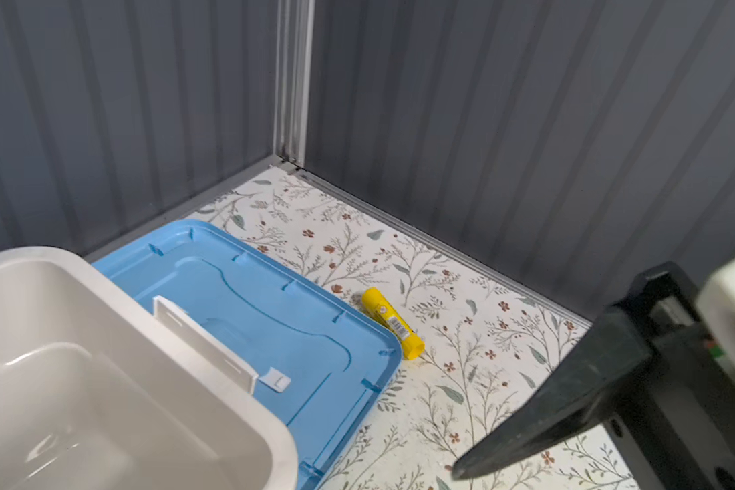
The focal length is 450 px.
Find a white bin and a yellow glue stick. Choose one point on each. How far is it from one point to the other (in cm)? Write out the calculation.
White bin: pixel (28, 477), depth ≈ 34.5 cm
Yellow glue stick: pixel (375, 302), depth ≈ 54.3 cm
Offset in the image plane ≈ 28.2 cm
Depth offset = 54.3 − 34.5 = 19.8 cm
Straight-line distance = √(offset in the image plane² + depth offset²) = √(28.2² + 19.8²) = 34.5 cm
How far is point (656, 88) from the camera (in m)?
0.523
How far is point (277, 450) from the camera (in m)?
0.237
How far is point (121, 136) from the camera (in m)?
0.514
